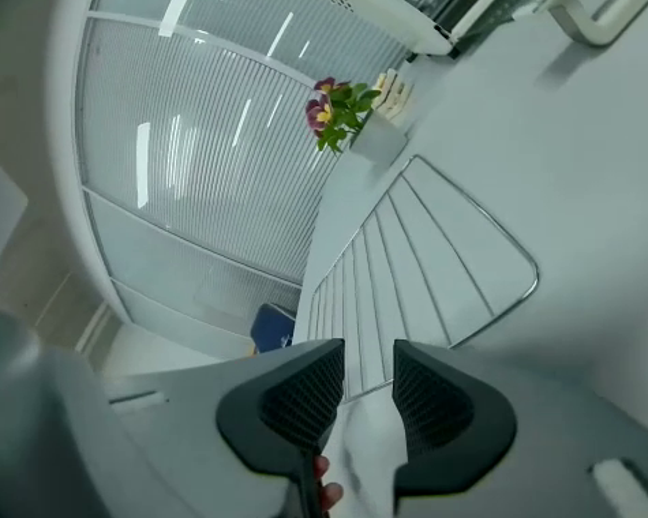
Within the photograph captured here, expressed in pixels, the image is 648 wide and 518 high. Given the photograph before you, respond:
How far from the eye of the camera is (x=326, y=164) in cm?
81.9

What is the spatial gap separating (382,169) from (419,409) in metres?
0.32

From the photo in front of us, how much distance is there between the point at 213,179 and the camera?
0.92m

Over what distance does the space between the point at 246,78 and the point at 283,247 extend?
0.82 meters

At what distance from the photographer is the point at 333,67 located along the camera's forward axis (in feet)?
1.85

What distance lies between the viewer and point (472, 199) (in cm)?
11.5

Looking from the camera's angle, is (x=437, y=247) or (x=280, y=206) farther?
(x=280, y=206)

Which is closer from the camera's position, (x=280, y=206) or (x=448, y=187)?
(x=448, y=187)

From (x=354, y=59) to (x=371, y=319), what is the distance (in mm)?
833

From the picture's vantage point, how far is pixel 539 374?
2.00 inches

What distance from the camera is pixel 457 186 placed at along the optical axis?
0.440 ft

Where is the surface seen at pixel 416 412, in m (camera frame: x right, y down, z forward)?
(0.041, 0.075, 0.080)

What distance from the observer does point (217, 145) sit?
800 mm

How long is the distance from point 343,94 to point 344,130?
50 millimetres

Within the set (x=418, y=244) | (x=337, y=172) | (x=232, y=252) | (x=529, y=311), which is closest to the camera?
(x=529, y=311)

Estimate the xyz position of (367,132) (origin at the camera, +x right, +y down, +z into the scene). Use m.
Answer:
(0.052, -0.165, 0.237)

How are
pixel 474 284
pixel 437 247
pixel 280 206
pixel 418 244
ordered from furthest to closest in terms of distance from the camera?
pixel 280 206, pixel 418 244, pixel 437 247, pixel 474 284

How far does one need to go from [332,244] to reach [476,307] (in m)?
0.34

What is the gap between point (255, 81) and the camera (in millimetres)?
616

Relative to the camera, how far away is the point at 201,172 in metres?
0.89

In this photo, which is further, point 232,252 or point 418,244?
point 232,252

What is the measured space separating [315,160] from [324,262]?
0.56m

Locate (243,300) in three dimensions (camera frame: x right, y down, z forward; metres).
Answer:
(-0.614, 0.316, 1.564)
